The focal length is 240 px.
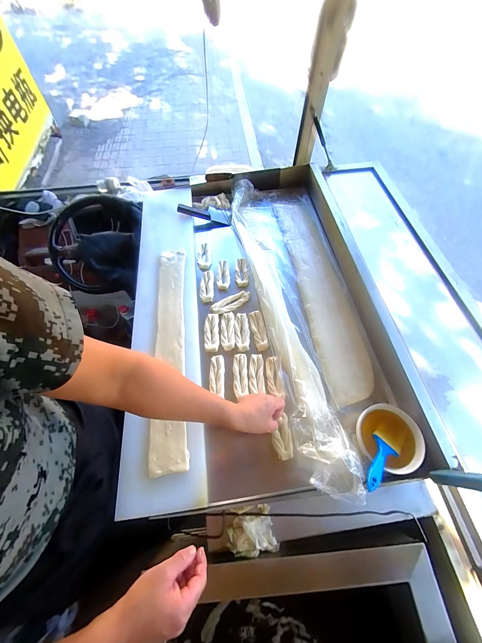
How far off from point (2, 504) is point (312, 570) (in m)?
0.513

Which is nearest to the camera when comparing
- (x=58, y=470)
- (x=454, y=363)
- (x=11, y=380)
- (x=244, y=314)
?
(x=11, y=380)

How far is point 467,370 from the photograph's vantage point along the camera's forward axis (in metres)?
1.686

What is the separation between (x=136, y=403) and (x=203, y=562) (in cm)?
27.5

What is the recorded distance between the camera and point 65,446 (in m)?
0.344

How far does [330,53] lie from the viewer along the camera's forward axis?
752 millimetres

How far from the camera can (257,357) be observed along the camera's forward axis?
24.41 inches

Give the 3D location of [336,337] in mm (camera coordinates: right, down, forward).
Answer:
(252, 42, 641)

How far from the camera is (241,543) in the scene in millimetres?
482

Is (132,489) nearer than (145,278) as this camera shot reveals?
Yes

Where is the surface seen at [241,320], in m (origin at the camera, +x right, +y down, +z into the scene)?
(0.001, -0.002, 0.678)

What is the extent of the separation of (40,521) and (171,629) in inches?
8.70

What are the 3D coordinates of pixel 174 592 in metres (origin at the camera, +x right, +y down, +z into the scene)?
(-0.093, 0.376, 0.335)

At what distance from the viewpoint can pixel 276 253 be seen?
790 mm

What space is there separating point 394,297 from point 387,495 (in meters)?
2.265

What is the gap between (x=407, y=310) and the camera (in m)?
2.201

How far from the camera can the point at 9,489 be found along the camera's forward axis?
225 mm

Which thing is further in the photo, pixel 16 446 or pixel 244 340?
pixel 244 340

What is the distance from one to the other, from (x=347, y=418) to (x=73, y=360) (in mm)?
557

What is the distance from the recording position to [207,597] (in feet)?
1.415

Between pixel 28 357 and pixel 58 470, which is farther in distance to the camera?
pixel 58 470

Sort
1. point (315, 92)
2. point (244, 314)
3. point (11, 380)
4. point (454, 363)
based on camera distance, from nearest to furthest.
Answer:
point (11, 380), point (244, 314), point (315, 92), point (454, 363)

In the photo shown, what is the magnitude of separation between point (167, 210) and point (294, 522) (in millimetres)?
1028
